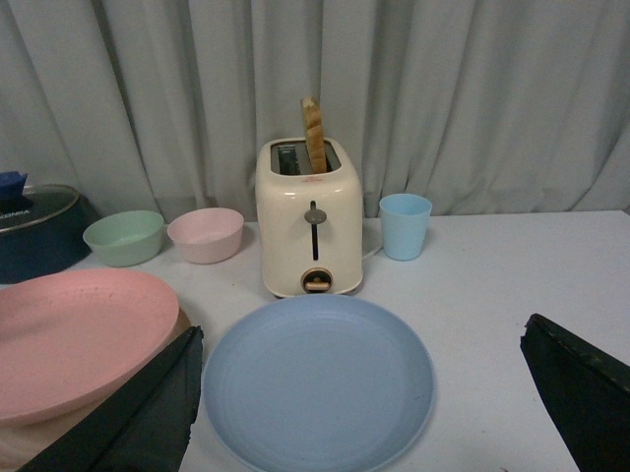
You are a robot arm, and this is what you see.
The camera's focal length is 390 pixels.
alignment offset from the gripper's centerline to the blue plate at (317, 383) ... left 1 centimetre / down 26 centimetres
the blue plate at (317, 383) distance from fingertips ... 32 centimetres
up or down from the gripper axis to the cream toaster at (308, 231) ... down
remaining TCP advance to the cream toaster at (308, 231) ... 32 centimetres
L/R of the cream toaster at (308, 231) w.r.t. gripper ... left
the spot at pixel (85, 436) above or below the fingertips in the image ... below
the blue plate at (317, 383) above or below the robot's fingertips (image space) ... below
